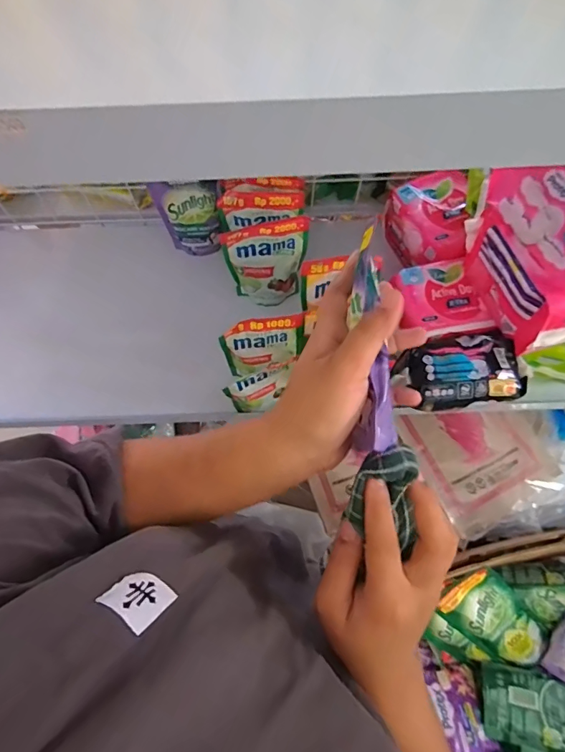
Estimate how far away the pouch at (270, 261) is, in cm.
51.0
